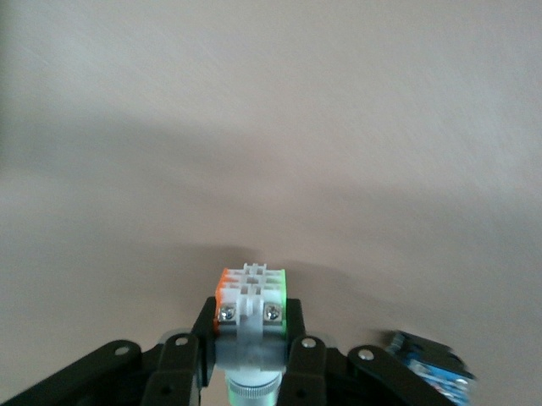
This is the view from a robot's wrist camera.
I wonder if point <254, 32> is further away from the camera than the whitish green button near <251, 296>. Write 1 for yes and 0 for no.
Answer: 1
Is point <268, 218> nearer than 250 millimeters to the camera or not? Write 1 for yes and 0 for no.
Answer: 1
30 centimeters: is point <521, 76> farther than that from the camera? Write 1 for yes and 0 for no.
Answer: 0
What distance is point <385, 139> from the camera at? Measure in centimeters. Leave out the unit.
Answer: 17.3
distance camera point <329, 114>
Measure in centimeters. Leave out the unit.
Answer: 17.3
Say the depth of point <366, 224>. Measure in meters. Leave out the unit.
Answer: 0.184
